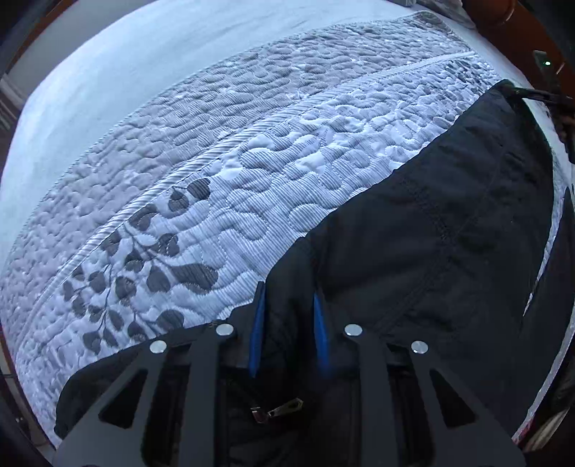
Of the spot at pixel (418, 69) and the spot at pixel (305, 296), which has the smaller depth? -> The spot at pixel (305, 296).
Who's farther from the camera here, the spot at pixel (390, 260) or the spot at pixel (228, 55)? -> The spot at pixel (228, 55).
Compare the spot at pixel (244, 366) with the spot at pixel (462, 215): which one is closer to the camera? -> The spot at pixel (244, 366).
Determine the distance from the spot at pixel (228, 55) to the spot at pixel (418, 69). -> About 27.7 centimeters.
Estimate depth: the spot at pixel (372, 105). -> About 18.8 centimeters.
